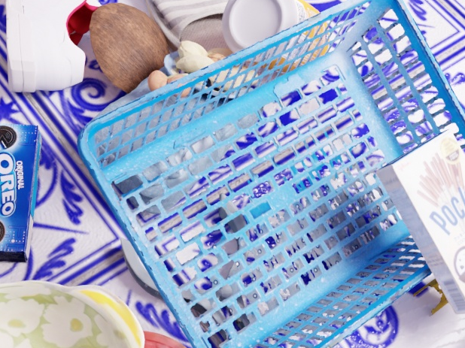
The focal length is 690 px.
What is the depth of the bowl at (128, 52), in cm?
75.3
